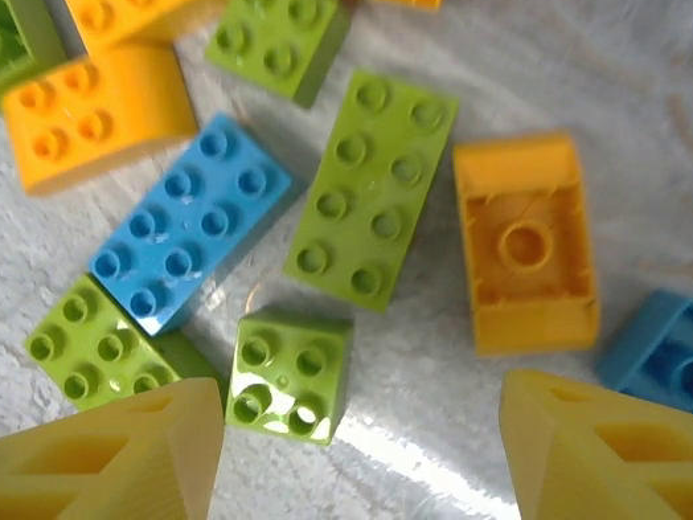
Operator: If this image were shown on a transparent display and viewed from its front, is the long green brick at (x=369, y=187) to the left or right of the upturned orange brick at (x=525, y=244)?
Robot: left
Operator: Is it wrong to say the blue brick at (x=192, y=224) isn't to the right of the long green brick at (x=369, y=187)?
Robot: no
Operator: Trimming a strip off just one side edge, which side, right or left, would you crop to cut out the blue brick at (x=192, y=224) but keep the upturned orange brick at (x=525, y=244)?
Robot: left
